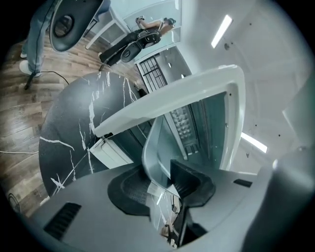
What is the depth value of point x=176, y=179?
A: 0.06 metres
B: 0.03 metres
C: 0.04 metres
D: 0.08 metres

D

What depth would a depth sensor at the camera report for point x=191, y=59?
A: 4.93 metres
B: 2.39 metres

B

Point x=127, y=69 further away than point x=133, y=64?
A: Yes
B: No

B

Along the viewing direction, how far away is point x=222, y=155?
A: 0.13 metres
B: 0.08 metres

A

I need to know: is point x=104, y=112 nearer the camera than point x=134, y=72 is?
A: Yes
B: No

A

How far do you reckon point x=127, y=69 is from point x=134, y=72?
A: 0.20 metres
B: 0.34 metres
C: 1.00 metres
D: 0.58 metres

D

